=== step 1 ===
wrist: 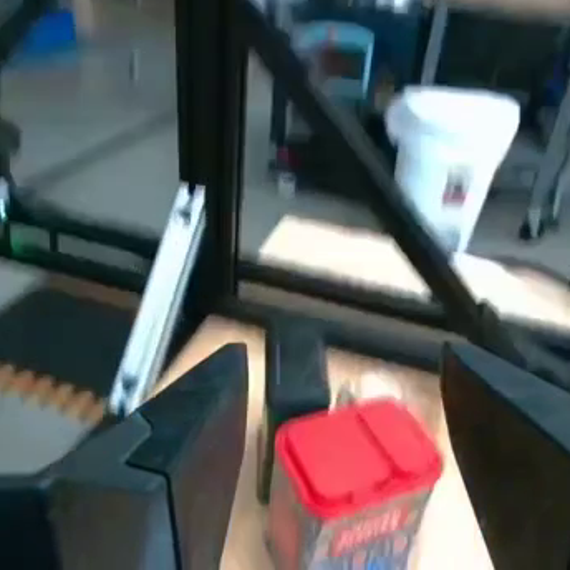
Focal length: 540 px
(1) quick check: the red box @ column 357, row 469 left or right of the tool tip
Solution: Right
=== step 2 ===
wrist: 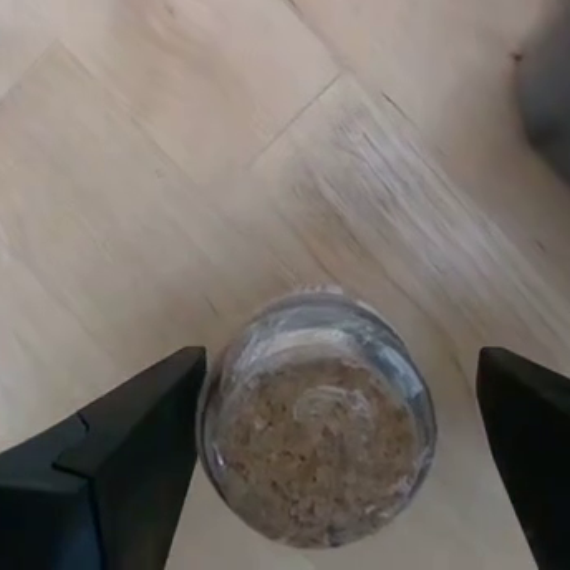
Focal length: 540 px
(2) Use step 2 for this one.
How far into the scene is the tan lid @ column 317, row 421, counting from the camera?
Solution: 3.3 inches
